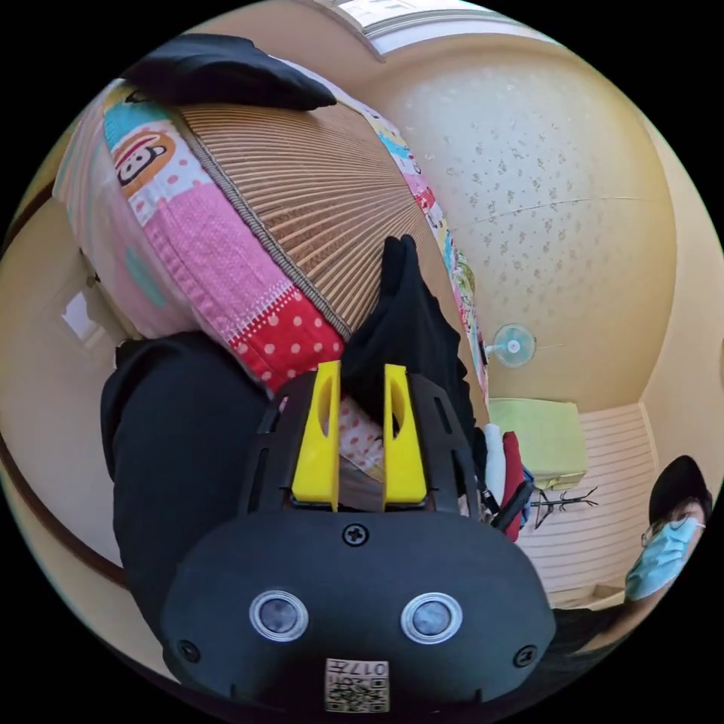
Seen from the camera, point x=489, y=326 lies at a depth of 1746 mm.
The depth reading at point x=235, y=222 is 122 mm.
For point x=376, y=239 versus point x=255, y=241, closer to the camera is point x=255, y=241.
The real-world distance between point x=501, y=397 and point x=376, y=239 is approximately 2664 mm.
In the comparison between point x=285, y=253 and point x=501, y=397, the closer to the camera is point x=285, y=253.
